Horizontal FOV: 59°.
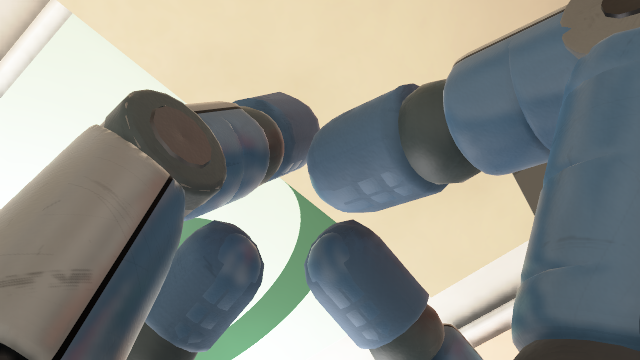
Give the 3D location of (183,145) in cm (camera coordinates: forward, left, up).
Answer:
(9.2, 2.2, 0.6)

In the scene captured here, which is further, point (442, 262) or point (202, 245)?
point (442, 262)

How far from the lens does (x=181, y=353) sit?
13.0 cm

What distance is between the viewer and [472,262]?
988 mm

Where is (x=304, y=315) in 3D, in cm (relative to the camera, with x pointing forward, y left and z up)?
(115.3, 3.1, -27.5)

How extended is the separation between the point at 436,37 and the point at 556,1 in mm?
151

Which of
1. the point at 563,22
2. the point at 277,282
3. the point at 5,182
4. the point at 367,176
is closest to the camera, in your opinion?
the point at 563,22

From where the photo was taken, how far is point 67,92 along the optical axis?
82.0 centimetres

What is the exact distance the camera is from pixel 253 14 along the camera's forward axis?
0.70 meters

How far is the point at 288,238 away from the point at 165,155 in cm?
93.9

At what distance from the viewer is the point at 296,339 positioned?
3.936 feet

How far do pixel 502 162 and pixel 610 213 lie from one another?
0.112ft

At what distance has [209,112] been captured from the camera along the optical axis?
110 millimetres

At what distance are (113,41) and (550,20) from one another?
704 mm

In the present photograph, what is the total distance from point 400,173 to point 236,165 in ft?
0.10

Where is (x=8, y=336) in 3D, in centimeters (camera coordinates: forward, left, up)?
(5.2, 2.9, -1.4)

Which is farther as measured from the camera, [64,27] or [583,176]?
[64,27]

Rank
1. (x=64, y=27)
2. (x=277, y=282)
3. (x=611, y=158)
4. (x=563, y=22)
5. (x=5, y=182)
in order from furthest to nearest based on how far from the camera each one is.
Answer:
1. (x=277, y=282)
2. (x=5, y=182)
3. (x=64, y=27)
4. (x=563, y=22)
5. (x=611, y=158)

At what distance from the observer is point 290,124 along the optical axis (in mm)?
134

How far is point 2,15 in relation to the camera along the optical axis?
2.664 feet

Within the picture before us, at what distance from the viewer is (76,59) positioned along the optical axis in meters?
0.79

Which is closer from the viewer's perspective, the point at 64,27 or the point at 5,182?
the point at 64,27

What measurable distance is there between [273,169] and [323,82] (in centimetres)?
64.3
